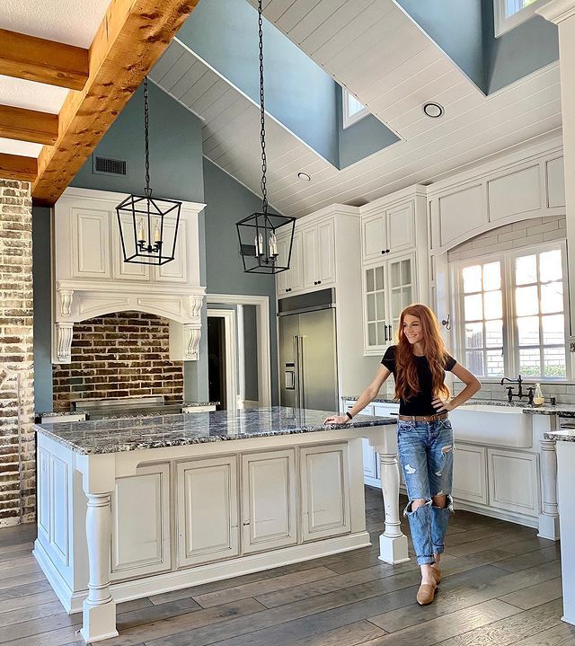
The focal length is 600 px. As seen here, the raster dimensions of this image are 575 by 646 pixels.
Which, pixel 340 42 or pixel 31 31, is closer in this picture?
pixel 31 31

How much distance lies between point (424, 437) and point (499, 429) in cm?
145

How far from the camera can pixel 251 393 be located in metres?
7.14

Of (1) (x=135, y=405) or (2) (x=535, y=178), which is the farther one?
(1) (x=135, y=405)

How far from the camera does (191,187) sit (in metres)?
6.09

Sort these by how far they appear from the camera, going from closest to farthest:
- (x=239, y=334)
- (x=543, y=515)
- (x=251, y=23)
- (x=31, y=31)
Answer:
1. (x=31, y=31)
2. (x=543, y=515)
3. (x=251, y=23)
4. (x=239, y=334)

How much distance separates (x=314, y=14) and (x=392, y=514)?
347 cm

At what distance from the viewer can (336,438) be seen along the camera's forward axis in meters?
3.50

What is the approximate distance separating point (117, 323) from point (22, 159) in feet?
5.96

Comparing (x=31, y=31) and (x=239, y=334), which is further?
(x=239, y=334)

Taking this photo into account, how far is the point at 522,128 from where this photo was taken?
4477 mm

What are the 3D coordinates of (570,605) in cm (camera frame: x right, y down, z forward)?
(124, 123, 262)

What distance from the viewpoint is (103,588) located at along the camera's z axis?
8.83 feet

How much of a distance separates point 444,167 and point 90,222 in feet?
10.4

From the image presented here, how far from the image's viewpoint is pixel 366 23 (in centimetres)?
421

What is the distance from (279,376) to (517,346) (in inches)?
116

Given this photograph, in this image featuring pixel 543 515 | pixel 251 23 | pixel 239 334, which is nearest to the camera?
pixel 543 515

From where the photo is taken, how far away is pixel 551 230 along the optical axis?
452cm

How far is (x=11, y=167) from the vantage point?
4633 millimetres

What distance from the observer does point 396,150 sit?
5.26 metres

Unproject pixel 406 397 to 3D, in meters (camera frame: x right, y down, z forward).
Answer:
(0.60, 0.37, 3.01)

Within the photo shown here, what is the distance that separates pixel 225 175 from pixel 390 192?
203 cm

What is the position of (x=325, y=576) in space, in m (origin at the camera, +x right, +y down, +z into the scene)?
(0.21, 1.39, 3.28)
